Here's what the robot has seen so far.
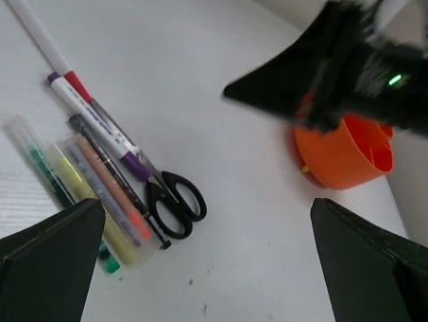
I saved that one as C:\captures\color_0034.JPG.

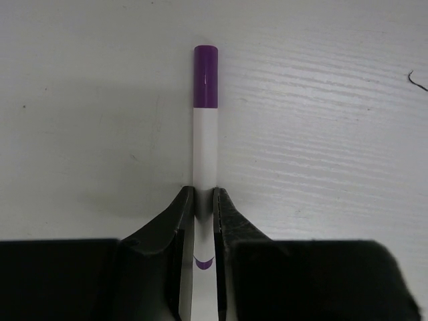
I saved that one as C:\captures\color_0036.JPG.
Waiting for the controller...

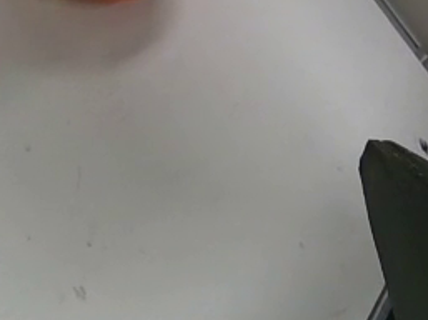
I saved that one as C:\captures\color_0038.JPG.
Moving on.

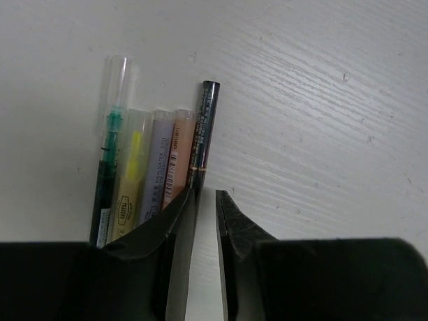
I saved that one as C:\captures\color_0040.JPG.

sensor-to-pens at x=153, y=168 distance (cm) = 15.5
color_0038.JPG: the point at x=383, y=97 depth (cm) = 61.8
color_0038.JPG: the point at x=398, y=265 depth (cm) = 13.2
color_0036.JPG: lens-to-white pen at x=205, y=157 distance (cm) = 13.5
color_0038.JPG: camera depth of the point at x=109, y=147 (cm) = 39.8
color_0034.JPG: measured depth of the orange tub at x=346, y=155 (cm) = 49.8
